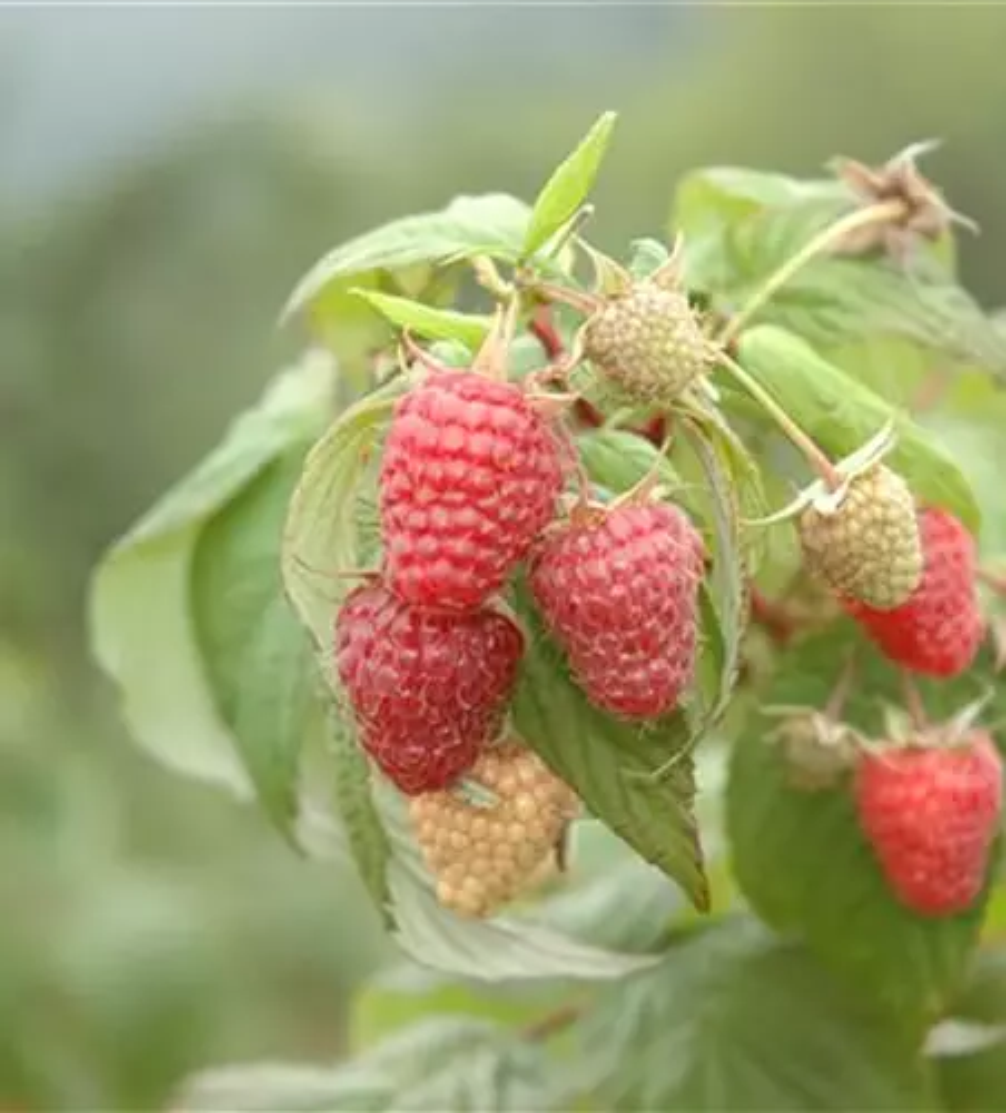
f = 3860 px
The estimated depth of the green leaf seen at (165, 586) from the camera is 533 mm.
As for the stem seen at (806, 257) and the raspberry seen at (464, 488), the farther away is the stem.
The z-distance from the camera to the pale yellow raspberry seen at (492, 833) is 410 mm.
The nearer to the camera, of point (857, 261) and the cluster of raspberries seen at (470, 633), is the cluster of raspberries seen at (470, 633).
